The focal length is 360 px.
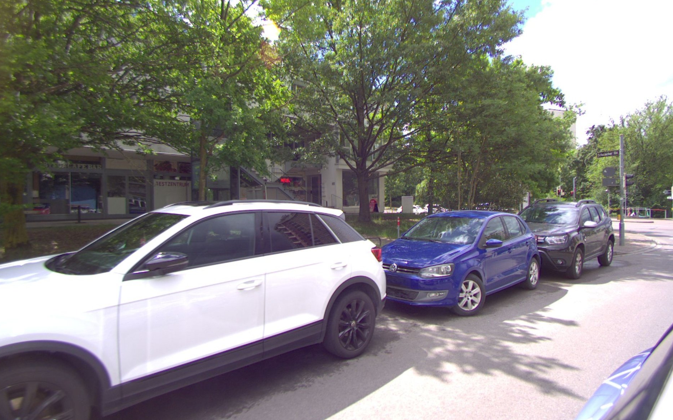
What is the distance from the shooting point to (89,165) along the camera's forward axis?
722 inches

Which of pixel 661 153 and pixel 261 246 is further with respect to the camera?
pixel 661 153

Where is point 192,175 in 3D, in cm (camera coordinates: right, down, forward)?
(-774, -180, 1892)

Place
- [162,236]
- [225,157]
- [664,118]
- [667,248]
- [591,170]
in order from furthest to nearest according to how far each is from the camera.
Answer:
[591,170]
[664,118]
[667,248]
[225,157]
[162,236]

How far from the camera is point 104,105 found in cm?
810

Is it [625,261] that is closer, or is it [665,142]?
[625,261]

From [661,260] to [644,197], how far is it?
5255 centimetres

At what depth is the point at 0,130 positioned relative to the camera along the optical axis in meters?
6.42

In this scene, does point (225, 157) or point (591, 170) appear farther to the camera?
point (591, 170)

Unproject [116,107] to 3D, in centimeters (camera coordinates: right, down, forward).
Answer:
(-498, -223, 793)

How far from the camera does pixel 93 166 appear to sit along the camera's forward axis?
1838 cm

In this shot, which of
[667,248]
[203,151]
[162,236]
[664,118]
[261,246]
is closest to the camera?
[162,236]

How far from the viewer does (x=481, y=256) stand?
5.27 m

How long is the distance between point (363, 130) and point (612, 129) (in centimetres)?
5158

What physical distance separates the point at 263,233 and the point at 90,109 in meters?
7.30

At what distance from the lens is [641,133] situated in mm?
48082

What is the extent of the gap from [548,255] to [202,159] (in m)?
7.92

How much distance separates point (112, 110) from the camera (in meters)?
8.07

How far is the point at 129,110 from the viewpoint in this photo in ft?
25.7

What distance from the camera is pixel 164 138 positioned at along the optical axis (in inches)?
355

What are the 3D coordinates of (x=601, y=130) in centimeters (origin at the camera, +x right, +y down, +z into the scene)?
(4575, -1323, 6222)

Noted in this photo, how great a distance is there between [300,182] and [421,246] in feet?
79.6

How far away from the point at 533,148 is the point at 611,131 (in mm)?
51827
